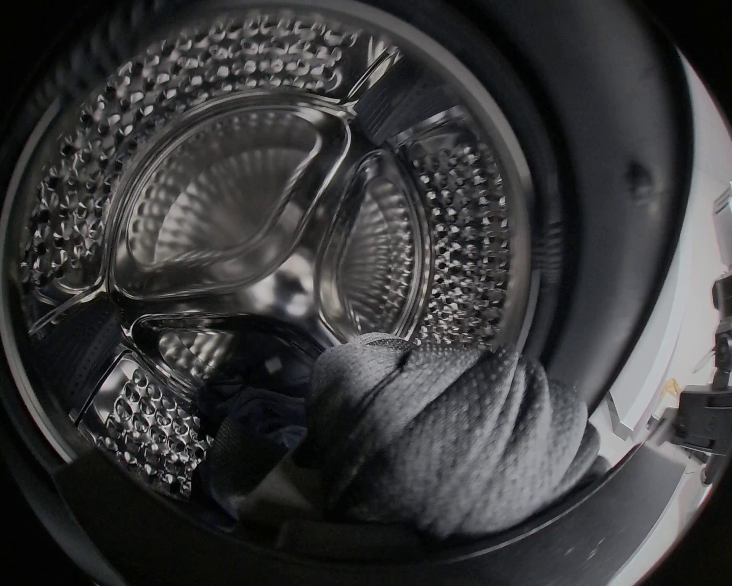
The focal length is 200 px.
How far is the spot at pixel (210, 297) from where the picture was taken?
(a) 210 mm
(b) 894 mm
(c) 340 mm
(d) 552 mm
(a)
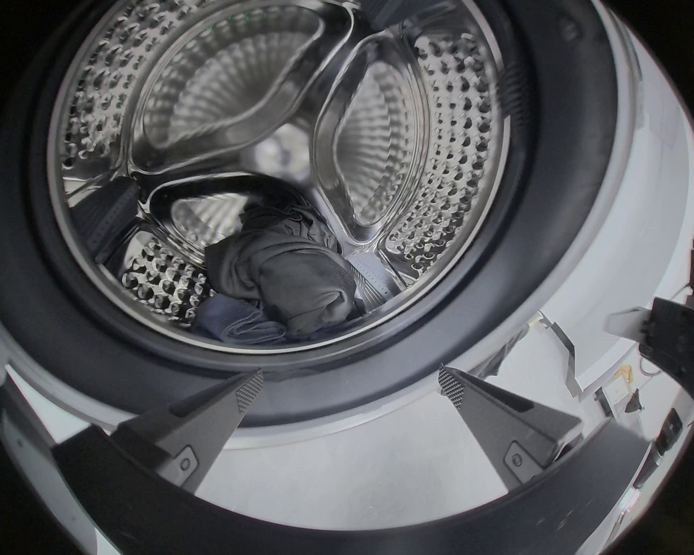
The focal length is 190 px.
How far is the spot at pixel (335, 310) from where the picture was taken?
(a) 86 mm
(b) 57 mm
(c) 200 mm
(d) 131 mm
(c)
